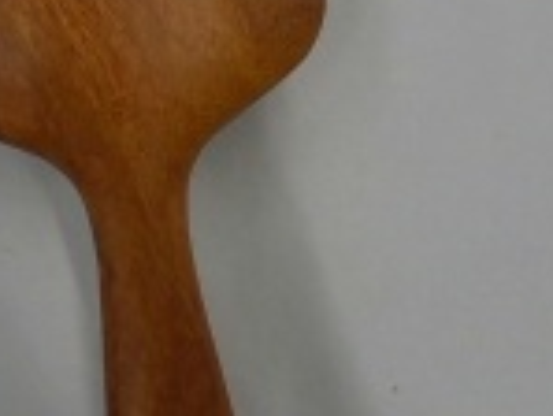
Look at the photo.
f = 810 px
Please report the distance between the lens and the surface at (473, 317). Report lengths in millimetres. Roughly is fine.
181 mm.

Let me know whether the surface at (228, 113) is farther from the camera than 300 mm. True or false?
False.

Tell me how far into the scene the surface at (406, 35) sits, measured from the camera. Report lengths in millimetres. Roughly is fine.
It's roughly 184 mm from the lens.

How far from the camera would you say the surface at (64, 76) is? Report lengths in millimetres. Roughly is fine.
The surface at (64, 76) sits about 133 mm away.

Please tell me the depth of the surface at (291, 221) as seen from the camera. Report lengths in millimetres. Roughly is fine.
Estimated at 175 mm.

